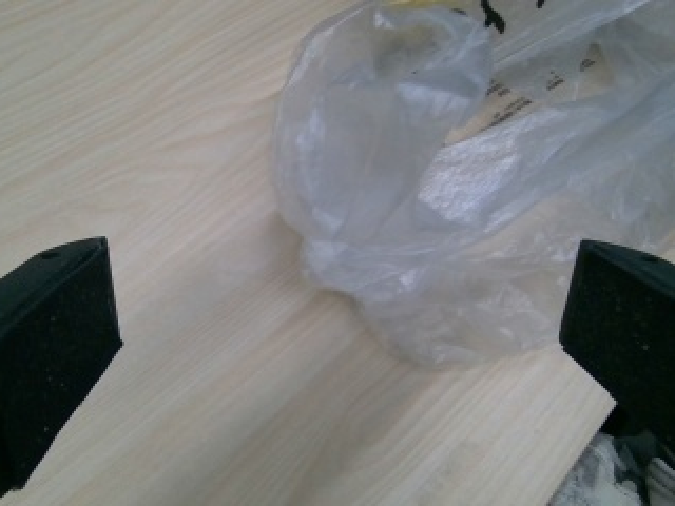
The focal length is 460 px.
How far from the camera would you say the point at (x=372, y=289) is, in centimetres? It's 21.3 centimetres away.
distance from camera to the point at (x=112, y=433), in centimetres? Around 18.6 centimetres.
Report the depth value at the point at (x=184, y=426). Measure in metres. The depth is 0.192 metres.
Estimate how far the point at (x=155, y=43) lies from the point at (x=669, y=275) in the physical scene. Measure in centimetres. Just about 30.7 centimetres.
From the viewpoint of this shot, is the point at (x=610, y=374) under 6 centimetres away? No
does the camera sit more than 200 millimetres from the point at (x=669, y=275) No
